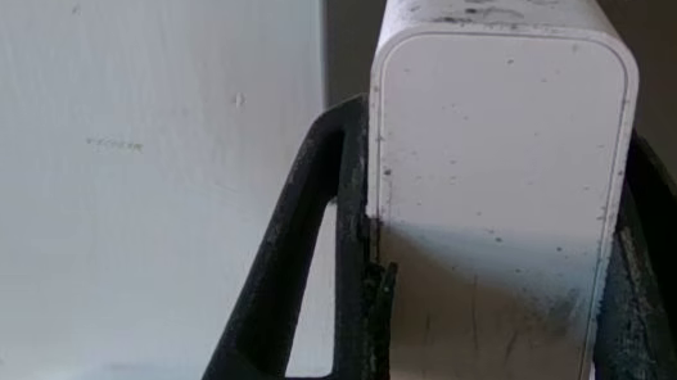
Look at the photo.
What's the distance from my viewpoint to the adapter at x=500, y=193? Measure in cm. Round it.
Roughly 10 cm from the viewpoint.

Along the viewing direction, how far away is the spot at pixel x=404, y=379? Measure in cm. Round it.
I'd estimate 11 cm.

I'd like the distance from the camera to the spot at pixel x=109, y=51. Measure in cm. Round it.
Roughly 19 cm.

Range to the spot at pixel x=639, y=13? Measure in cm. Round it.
It's 17 cm away.

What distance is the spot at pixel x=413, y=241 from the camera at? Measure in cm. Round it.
Around 10 cm.

